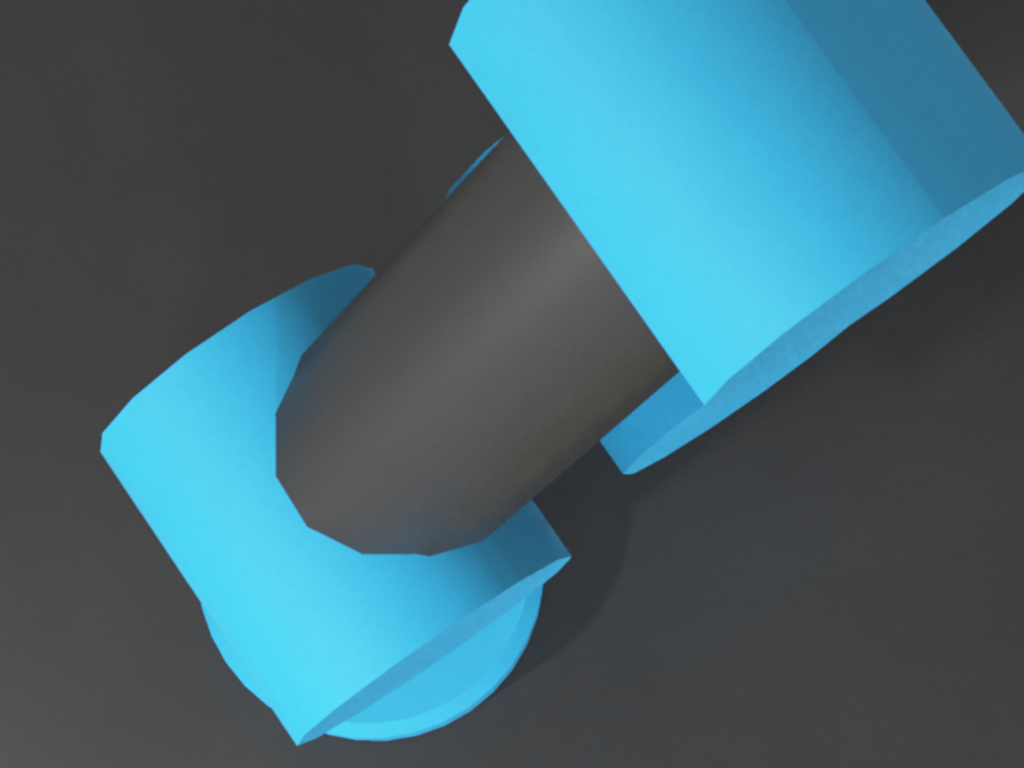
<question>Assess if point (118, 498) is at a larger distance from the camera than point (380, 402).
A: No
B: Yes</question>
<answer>B: Yes</answer>
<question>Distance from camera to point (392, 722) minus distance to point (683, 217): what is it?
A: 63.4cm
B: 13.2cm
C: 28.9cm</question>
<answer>C: 28.9cm</answer>
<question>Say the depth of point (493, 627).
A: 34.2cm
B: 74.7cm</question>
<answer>B: 74.7cm</answer>
